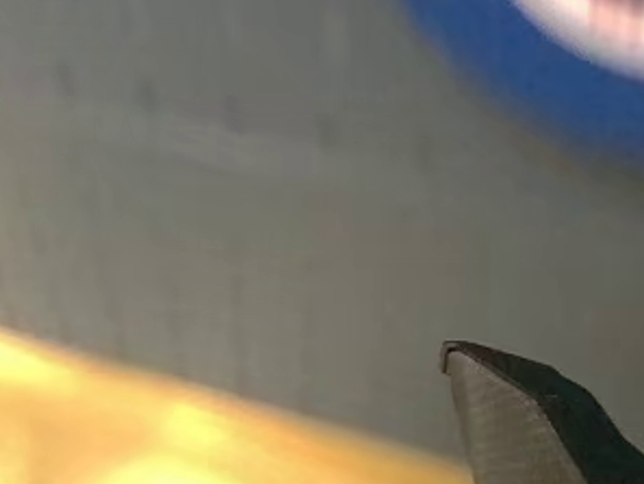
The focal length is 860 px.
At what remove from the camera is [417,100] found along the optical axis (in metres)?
0.20

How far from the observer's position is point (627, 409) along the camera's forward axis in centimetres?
26.2

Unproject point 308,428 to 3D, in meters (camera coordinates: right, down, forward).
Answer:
(-0.005, 0.067, 0.307)

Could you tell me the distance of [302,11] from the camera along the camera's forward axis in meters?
0.20

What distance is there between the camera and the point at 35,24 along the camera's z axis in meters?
0.21

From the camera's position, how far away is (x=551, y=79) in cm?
19.2

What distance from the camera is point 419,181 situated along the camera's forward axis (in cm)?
22.2

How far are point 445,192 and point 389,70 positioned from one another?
37 mm

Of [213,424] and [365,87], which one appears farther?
[213,424]

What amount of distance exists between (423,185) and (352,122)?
0.03 meters

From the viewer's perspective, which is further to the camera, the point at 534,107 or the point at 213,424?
the point at 213,424

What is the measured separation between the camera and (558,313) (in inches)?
9.55

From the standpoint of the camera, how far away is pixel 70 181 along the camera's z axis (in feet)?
0.81

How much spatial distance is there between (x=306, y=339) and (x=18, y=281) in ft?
0.34

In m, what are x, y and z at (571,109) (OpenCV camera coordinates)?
(0.051, -0.027, 0.195)

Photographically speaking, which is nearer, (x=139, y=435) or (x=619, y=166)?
(x=619, y=166)

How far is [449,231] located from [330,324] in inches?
2.22
